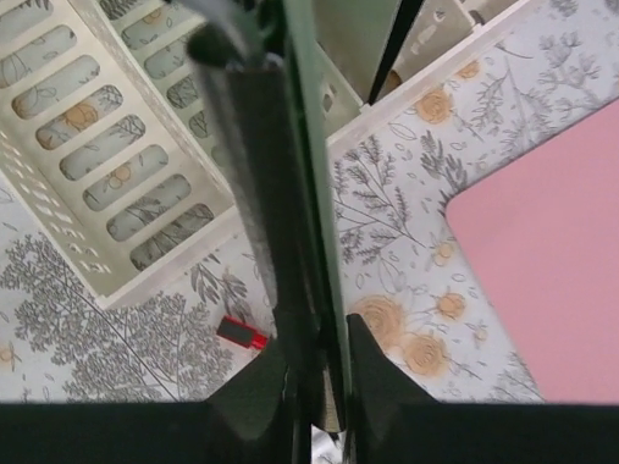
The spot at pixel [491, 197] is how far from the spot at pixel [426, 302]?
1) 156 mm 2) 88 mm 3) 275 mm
2
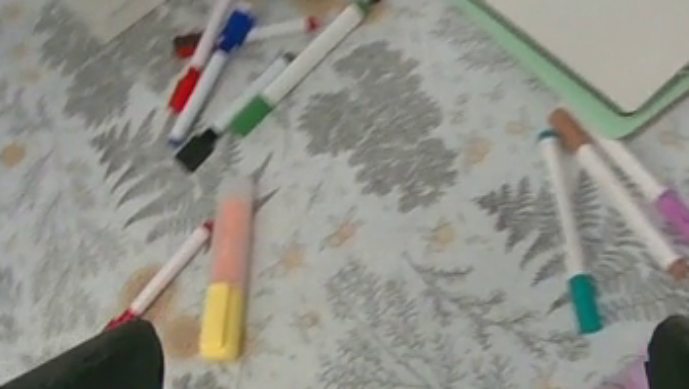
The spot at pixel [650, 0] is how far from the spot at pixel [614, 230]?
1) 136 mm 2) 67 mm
1
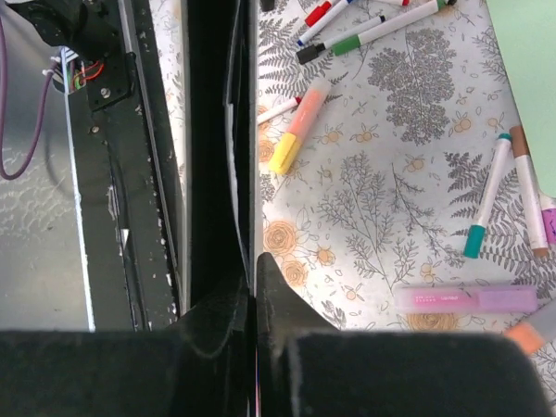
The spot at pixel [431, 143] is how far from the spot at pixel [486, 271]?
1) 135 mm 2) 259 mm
1
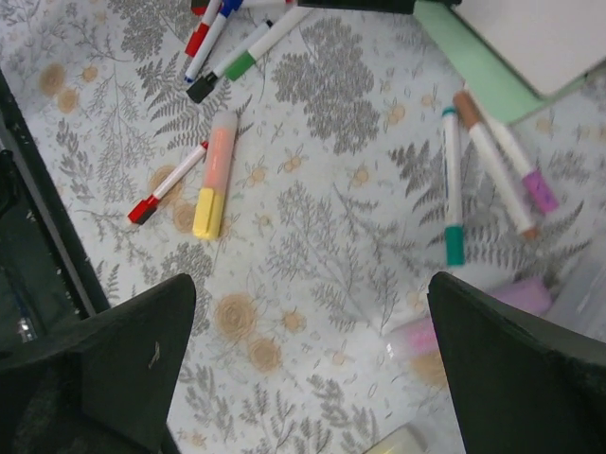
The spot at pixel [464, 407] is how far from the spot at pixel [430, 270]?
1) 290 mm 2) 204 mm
2
